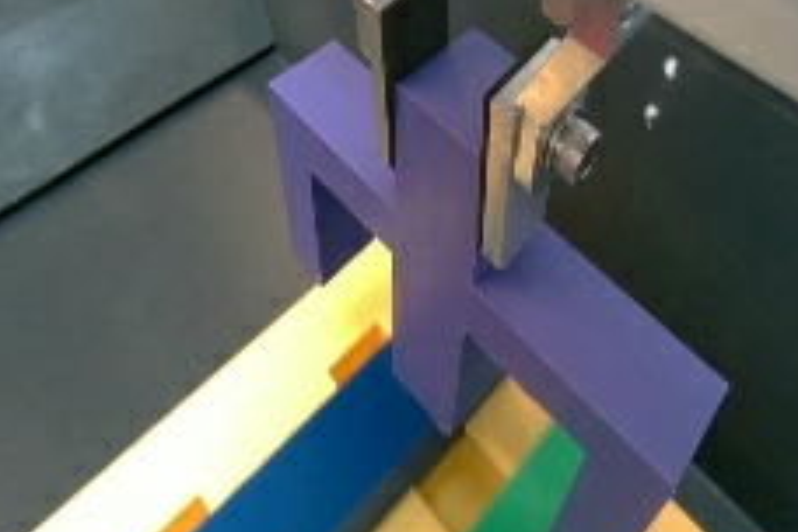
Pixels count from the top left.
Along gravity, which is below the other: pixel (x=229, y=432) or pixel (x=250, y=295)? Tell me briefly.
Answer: The one that's lower is pixel (x=250, y=295).
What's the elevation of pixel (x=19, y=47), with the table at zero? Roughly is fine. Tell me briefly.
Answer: Measured up from the table, pixel (x=19, y=47) is at 5 cm.
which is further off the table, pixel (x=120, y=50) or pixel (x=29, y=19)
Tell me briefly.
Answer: The one that's higher is pixel (x=29, y=19).
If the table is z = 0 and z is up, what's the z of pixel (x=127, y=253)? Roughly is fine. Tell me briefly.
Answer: Pixel (x=127, y=253) is 0 cm above the table.
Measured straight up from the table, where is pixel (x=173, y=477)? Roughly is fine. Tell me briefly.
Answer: Pixel (x=173, y=477) is 5 cm above the table.
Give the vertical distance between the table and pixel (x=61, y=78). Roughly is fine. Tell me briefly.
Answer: Relative to the table, the height of pixel (x=61, y=78) is 4 cm.
